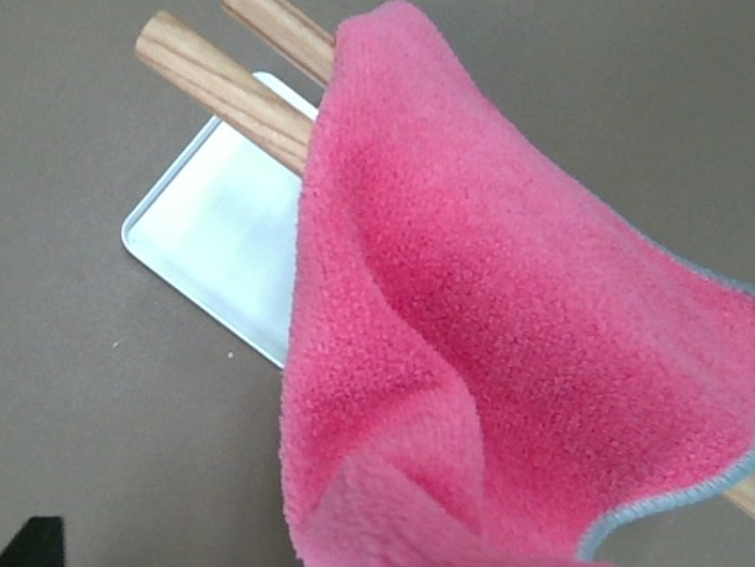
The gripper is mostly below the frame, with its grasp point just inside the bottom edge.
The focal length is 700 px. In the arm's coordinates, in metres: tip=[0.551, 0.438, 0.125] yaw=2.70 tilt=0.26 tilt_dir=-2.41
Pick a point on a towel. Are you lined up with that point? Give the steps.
Towel: pixel (516, 380)
Where the gripper would land: (222, 476)
Offset right in the image ≈ 0.076 m
Offset up in the image ≈ 0.037 m
Image right, in the arm's axes = (cos(yaw), sin(yaw)) = (cos(2.70), sin(2.70)) = (-0.904, 0.427)
Image up, in the arm's axes = (-sin(yaw), cos(yaw)) = (-0.427, -0.904)
Move = offset right · image right + offset up · image up = 0.076 · (-0.904, 0.427) + 0.037 · (-0.427, -0.904) = (-0.085, -0.001) m
Target = tip + move = (0.551, 0.438) + (-0.085, -0.001) = (0.466, 0.437) m
Distance to move = √((-0.085)² + (-0.001)²) = 0.085 m
Lined up (within 0.02 m)? 0.085 ≥ 0.02, so no
